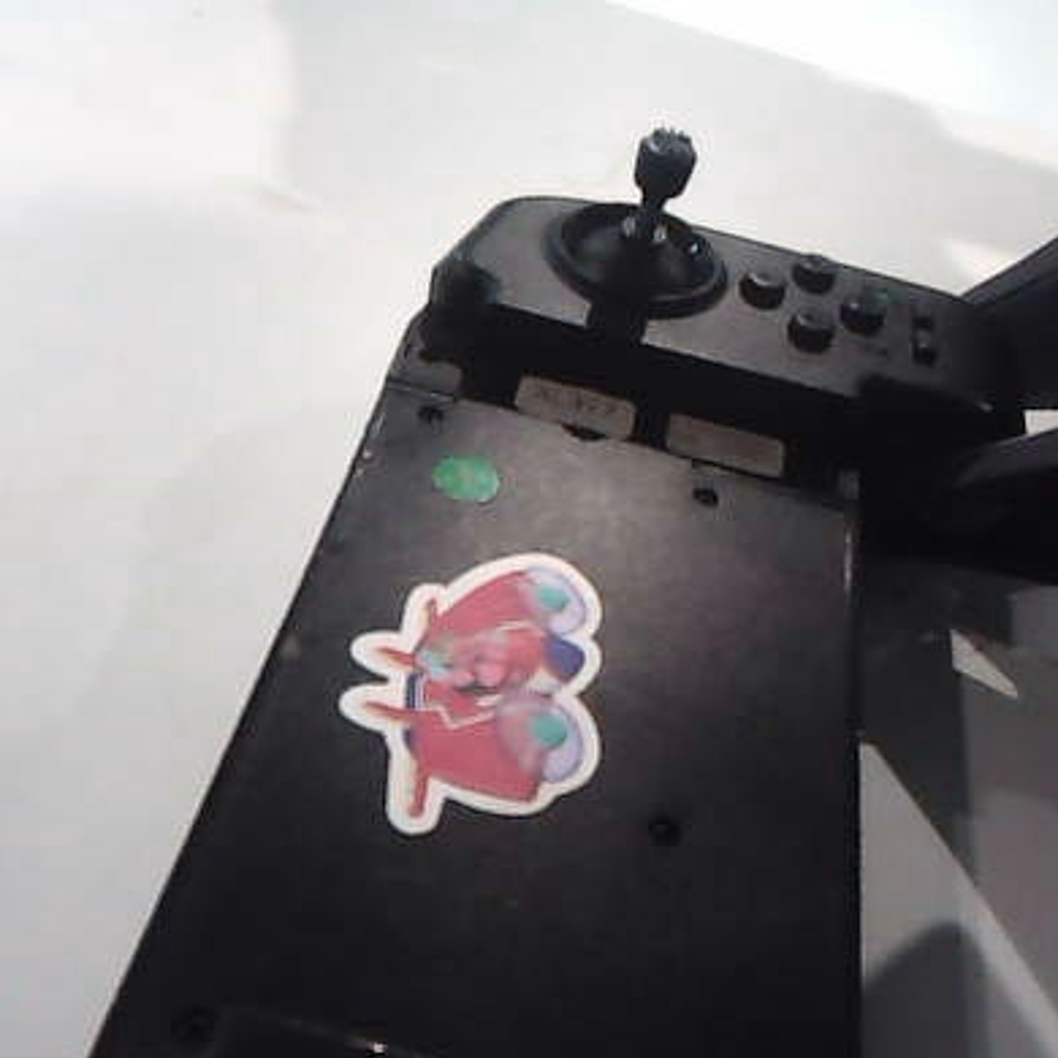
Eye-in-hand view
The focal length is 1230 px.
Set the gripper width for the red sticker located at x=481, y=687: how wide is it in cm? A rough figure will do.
around 3 centimeters

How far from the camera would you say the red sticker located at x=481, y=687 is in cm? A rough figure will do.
around 16 centimeters

